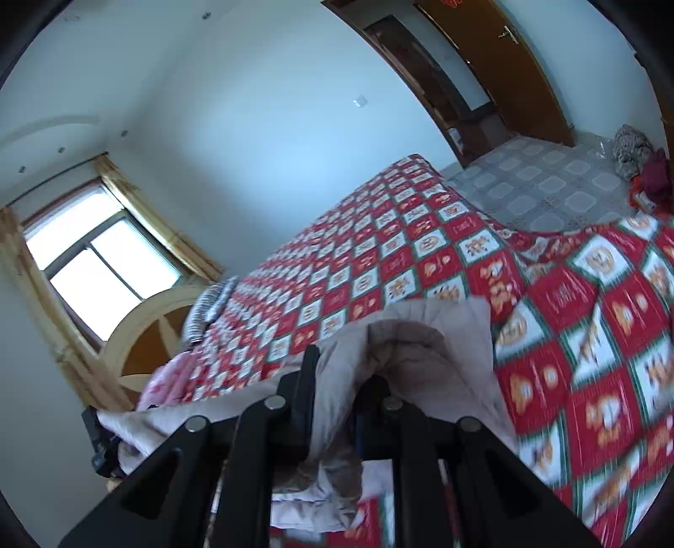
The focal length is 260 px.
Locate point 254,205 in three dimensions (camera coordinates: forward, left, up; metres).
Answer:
(2.336, 0.721, 0.786)

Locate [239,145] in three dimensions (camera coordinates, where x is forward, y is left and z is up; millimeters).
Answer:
(2008, 828, 1299)

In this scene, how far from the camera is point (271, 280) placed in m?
1.274

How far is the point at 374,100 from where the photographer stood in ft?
5.637

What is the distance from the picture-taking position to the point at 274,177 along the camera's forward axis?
2.177 m

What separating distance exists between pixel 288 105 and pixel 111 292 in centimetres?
212.4

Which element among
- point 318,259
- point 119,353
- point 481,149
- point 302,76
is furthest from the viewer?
point 481,149

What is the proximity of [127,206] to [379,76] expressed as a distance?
2.486m

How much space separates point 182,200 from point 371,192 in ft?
7.110

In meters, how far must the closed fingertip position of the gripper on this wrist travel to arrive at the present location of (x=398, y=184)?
0.975

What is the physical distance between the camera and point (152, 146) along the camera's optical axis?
1.937 meters

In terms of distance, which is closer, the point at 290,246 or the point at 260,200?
the point at 290,246

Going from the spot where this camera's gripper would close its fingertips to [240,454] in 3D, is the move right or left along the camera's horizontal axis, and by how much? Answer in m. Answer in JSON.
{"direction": "left", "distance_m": 0.024}

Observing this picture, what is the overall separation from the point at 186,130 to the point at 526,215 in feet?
9.394

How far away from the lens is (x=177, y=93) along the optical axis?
164.7 centimetres

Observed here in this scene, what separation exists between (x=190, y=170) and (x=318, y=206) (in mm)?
1372

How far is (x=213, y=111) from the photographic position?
5.935 ft

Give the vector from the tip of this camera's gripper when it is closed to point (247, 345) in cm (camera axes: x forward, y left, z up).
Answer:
(77.0, 30.3, -17.9)

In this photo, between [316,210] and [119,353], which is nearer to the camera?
[119,353]

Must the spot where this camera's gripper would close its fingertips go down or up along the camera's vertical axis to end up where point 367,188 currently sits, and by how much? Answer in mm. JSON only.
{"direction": "up", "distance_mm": 532}

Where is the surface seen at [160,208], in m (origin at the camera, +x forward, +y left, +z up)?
(2.108, 1.702, 0.796)

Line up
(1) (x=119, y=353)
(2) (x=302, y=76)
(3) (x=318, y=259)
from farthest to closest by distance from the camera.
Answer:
(2) (x=302, y=76)
(1) (x=119, y=353)
(3) (x=318, y=259)

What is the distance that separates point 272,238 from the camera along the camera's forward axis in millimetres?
2526

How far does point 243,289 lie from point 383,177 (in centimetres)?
108.9

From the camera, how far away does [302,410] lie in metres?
0.075

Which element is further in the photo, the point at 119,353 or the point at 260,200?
the point at 260,200

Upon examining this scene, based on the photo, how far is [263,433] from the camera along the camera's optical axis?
6.2 cm
